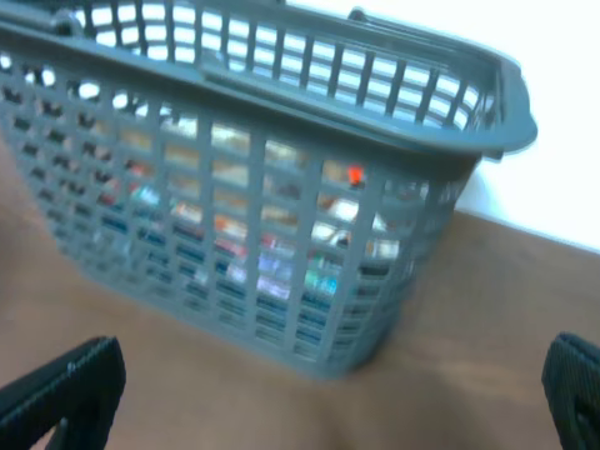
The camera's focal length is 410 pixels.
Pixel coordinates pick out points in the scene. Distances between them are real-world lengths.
A straight line from the point at (110, 196) to the point at (509, 18) would be twenty-one inches long.
Relative to the camera, the point at (564, 256) sits at a depth of twenty-three inches.
The point at (260, 209) is at a depth of ten inches.
The point at (509, 18) lies at roughly twenty inches from the camera.
Out of the point at (225, 59) and the point at (490, 111), the one further from the camera is the point at (225, 59).
The direct distance between the point at (458, 310) and the point at (564, 256) works out to ten inches.
The point at (110, 196) has a depth from the camera of thirteen inches.
